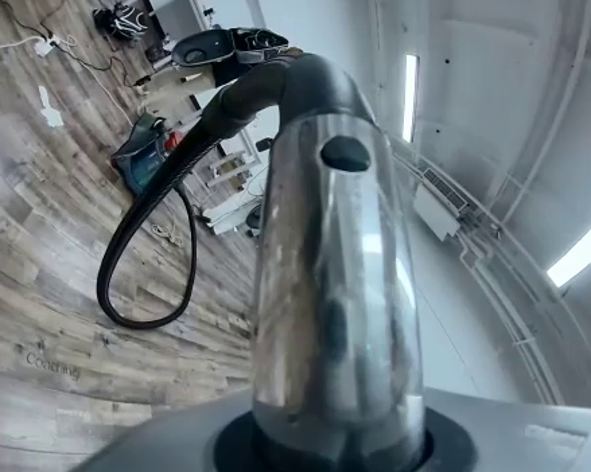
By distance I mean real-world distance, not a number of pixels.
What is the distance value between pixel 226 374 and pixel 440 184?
3.341 m

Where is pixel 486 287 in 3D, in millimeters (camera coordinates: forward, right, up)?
(1768, 2312, -534)

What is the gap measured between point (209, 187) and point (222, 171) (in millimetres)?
683

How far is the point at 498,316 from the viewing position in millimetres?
1793

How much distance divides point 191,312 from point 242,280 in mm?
1202

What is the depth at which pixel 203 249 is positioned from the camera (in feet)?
6.334

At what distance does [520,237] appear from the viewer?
1767mm

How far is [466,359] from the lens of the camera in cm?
165.4

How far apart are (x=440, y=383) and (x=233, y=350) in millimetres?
2370

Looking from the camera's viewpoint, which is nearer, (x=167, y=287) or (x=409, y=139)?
(x=167, y=287)

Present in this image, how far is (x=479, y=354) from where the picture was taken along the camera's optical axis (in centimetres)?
161.9

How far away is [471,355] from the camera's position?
65.19 inches

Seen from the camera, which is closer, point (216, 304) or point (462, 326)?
point (216, 304)

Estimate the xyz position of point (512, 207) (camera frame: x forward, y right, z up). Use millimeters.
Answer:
(1685, 2583, 498)

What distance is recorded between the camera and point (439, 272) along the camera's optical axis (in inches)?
99.48

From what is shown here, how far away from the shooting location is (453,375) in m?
1.605

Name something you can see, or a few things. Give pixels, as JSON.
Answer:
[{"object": "chrome wand", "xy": [339, 270]}]

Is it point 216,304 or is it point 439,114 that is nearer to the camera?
point 216,304
